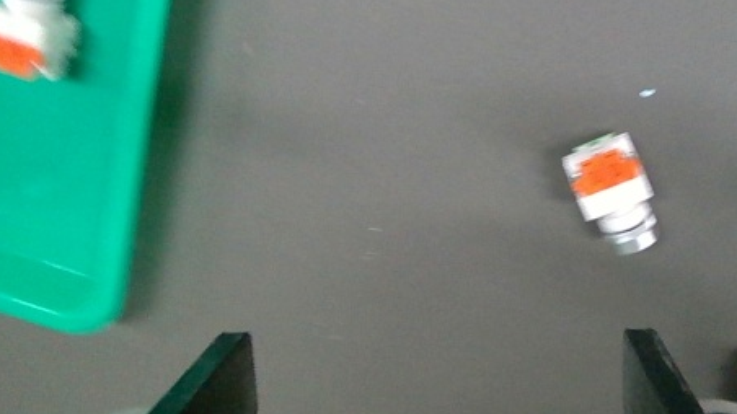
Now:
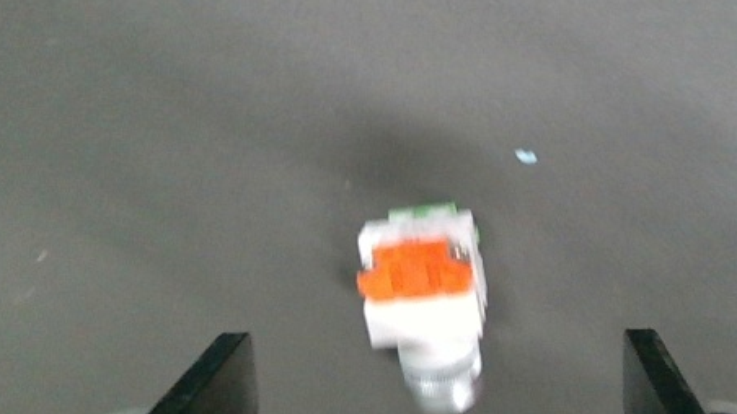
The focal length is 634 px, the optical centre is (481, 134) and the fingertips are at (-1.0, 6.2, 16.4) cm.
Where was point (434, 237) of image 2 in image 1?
[610, 149]
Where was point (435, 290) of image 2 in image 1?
[617, 179]
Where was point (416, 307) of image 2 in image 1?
[608, 191]
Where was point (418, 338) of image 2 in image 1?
[613, 208]
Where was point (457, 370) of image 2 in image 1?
[640, 222]
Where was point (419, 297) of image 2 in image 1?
[609, 185]
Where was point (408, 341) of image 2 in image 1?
[608, 212]
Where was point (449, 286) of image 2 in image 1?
[624, 175]
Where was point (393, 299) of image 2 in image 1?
[594, 190]
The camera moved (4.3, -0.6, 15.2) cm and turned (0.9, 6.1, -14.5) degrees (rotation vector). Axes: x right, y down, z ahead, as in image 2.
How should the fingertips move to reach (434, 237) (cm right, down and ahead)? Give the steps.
In image 1: (610, 149)
Lens distortion: small
Without the rotation = (610, 149) rotated by (-0.9, -6.1, 14.5) degrees = (533, 182)
Parallax in x = 533 - 434 = 99 px
Pixels from centre = 533 - 481 = 52 px
Depth = (focal length * move right - pixels from centre * move ahead) / parallax = (634 * 4.3 - 52 * 15.2) / 99 = (2726.2 - 790.4) / 99 = 1935.8 / 99 = 19.6 cm
Right of the camera = (x - centre x) * depth / focal length = (434 - 481) * 19.6 / 634 = -1.5 cm
Down from the camera = (y - centre y) * depth / focal length = (237 - 134) * 19.6 / 634 = 3.2 cm
From the fingertips = (right, down, depth) - fingertips = (-1.5, 3.2, 19.6) - (-1.0, 6.2, 16.4) = (-0.5, -3.0, 3.2) cm
Between the fingers? no
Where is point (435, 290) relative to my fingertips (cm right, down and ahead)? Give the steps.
In image 1: (617, 179)
Lens distortion: small
Without the rotation = (617, 179) rotated by (-0.9, -6.1, 14.5) degrees = (532, 212)
Parallax in x = 532 - 435 = 97 px
Pixels from centre = 532 - 481 = 51 px
Depth = (focal length * move right - pixels from centre * move ahead) / parallax = (634 * 4.3 - 51 * 15.2) / 97 = (2726.2 - 775.2) / 97 = 1951 / 97 = 20.1 cm
Right of the camera = (x - centre x) * depth / focal length = (435 - 481) * 20.1 / 634 = -1.5 cm
Down from the camera = (y - centre y) * depth / focal length = (290 - 134) * 20.1 / 634 = 4.9 cm
From the fingertips = (right, down, depth) - fingertips = (-1.5, 4.9, 20.1) - (-1.0, 6.2, 16.4) = (-0.5, -1.3, 3.7) cm
Between the fingers? no
